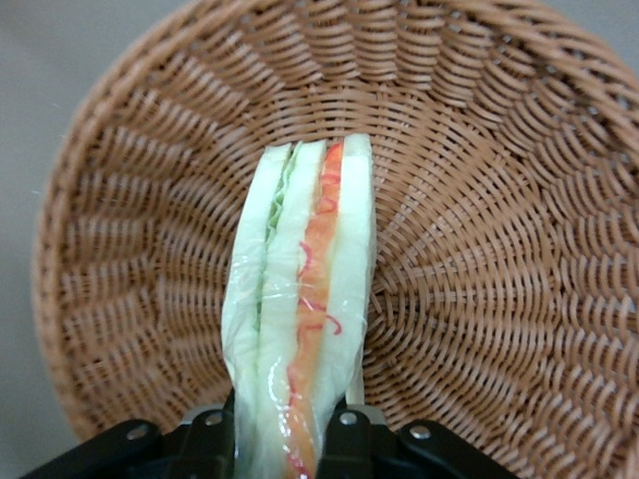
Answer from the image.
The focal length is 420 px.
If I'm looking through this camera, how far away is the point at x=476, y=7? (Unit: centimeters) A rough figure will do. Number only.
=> 16
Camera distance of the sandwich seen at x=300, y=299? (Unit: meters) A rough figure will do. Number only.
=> 0.14
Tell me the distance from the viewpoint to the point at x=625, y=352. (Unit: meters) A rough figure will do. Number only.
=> 0.18
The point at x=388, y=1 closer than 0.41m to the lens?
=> yes
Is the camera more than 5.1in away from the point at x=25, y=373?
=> yes
